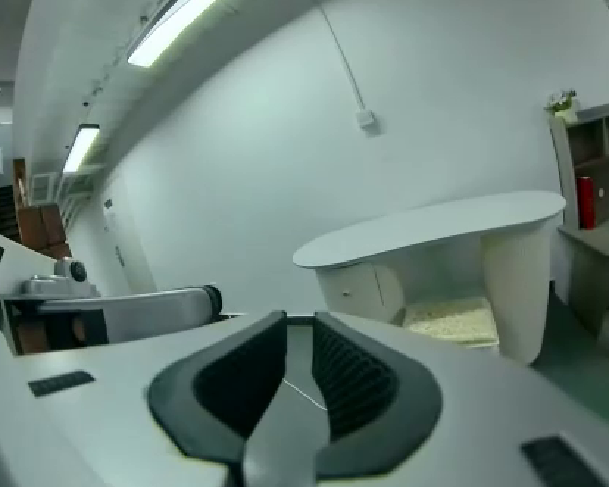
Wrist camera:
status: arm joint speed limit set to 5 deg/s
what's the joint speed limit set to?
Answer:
5 deg/s
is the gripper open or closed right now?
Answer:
the gripper is open.
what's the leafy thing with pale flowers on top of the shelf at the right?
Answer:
a small potted plant
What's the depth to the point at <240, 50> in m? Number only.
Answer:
1.19
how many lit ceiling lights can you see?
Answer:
there are two lit ceiling lights.
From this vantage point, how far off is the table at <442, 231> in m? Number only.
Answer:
0.75
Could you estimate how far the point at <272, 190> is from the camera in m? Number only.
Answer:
1.48
